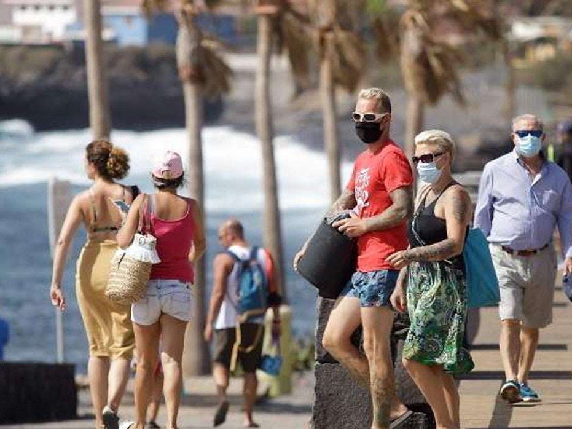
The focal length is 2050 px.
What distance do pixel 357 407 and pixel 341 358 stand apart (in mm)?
690

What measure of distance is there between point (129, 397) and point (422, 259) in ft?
50.6

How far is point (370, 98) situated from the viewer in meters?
10.7

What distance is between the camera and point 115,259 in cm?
1187

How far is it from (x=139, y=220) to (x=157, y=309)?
0.53m

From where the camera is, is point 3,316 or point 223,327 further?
point 3,316

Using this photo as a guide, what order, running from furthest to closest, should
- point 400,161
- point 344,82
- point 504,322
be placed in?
point 344,82 → point 504,322 → point 400,161

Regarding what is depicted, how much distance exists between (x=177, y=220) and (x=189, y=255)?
0.37 metres

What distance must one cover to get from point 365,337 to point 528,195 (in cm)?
235

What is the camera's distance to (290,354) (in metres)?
28.5

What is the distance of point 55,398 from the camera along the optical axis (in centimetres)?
2064

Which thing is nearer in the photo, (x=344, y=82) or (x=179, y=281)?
(x=179, y=281)

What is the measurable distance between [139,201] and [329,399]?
1.61m

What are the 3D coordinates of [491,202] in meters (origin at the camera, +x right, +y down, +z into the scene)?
(1.29, -0.08, 12.88)

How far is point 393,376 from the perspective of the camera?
10.9 m

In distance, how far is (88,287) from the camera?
1257 cm

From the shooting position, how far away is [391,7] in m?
48.7

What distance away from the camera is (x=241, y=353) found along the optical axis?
700 inches

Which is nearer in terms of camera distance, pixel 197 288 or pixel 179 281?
pixel 179 281

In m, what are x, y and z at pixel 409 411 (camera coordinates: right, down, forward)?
(0.67, 1.08, 11.22)

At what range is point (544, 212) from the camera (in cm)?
1265

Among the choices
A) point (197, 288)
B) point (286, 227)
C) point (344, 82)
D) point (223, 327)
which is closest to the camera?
point (223, 327)

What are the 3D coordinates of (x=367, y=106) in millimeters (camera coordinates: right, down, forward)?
(422, -561, 10677)
